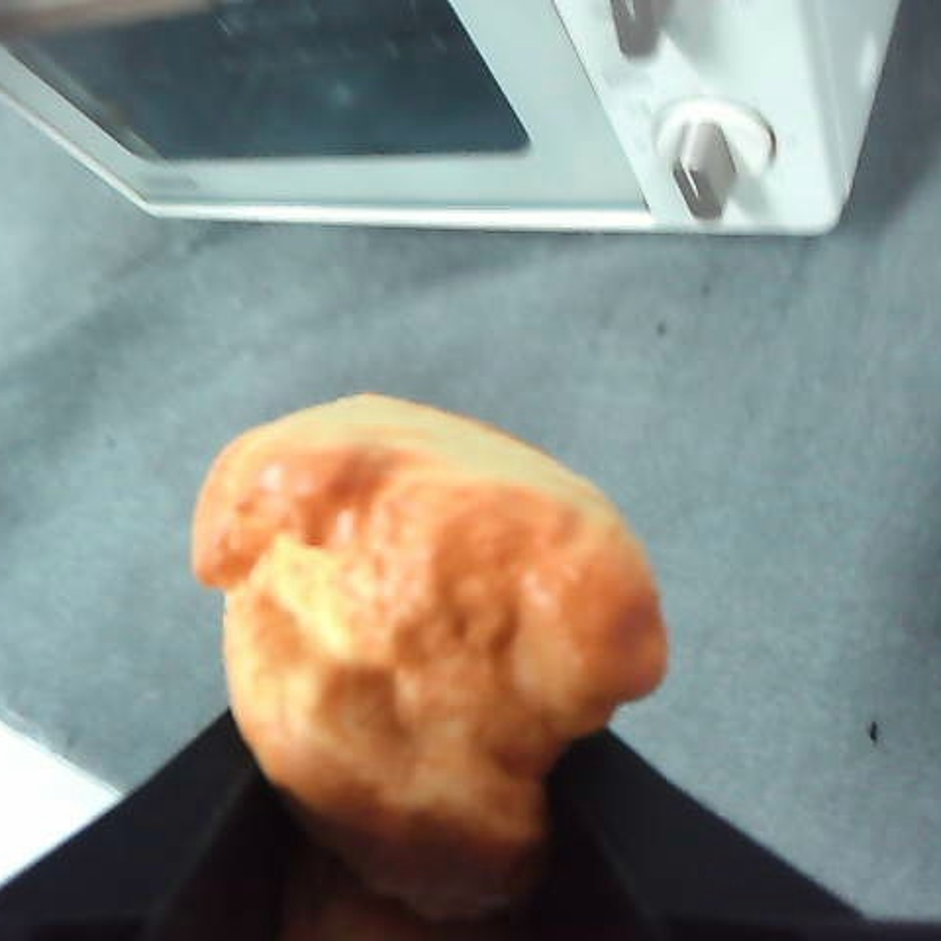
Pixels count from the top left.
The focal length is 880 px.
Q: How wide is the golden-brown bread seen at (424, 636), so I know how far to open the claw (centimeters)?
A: approx. 4.4cm
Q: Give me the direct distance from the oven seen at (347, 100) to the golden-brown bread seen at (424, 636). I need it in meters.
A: approx. 0.303m
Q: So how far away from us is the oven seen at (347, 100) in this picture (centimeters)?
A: approx. 33.7cm
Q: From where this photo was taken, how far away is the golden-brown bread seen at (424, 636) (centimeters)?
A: approx. 7.8cm
